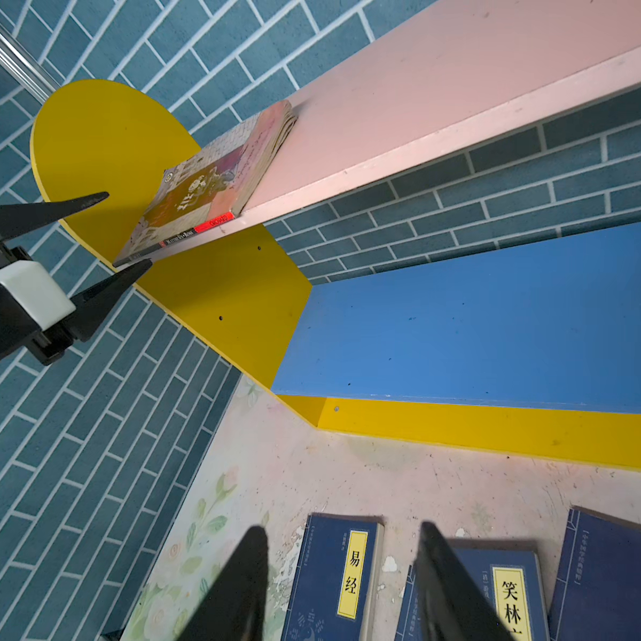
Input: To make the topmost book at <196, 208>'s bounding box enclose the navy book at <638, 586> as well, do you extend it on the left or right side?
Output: Right
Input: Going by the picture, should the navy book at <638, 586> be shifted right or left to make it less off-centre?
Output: Left
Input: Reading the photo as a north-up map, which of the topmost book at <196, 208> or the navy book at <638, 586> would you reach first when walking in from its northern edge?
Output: The topmost book
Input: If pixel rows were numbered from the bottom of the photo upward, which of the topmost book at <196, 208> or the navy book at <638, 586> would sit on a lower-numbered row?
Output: The navy book
